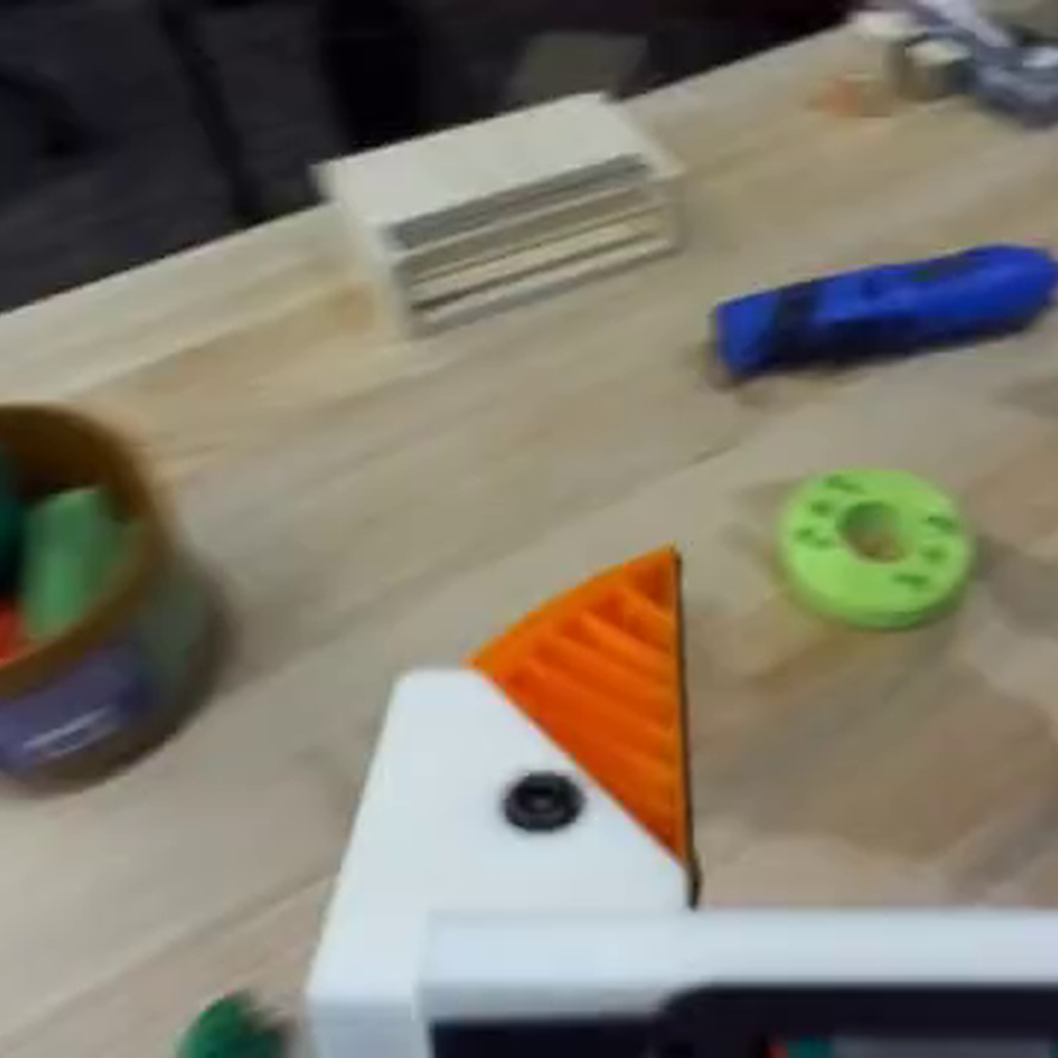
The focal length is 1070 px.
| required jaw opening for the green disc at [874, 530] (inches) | 3.5 |
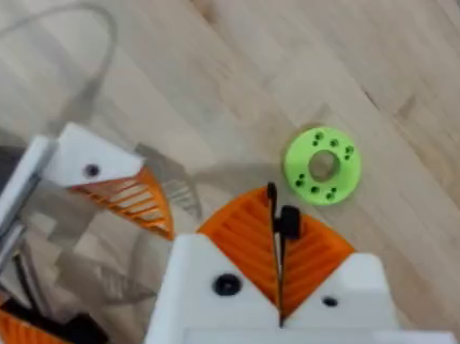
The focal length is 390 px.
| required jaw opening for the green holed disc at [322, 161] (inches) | 3.4 |
